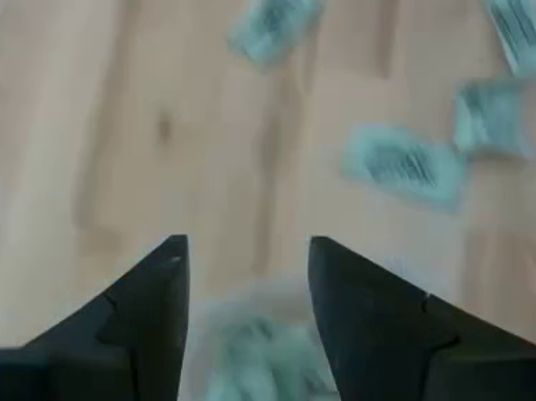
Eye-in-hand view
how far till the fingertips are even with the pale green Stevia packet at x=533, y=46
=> 15.0 cm or so.
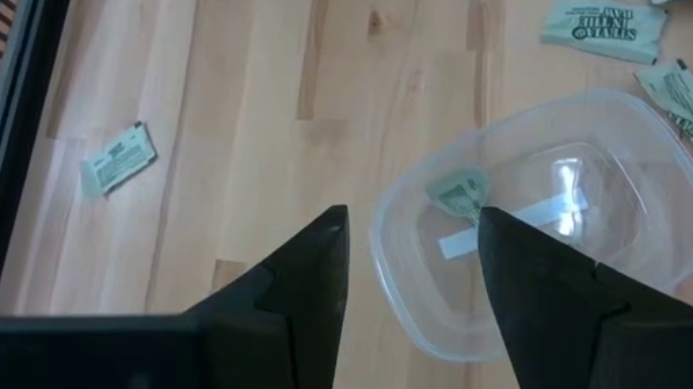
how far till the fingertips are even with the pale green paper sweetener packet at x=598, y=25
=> 16.0 cm or so.
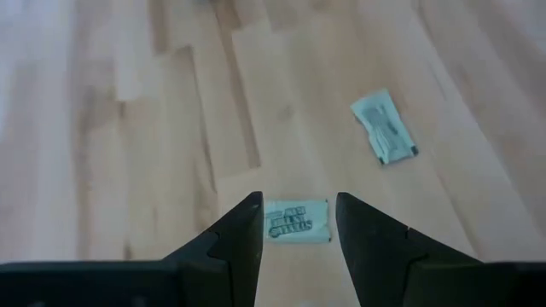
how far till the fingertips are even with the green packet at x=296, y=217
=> 8.7 cm or so.
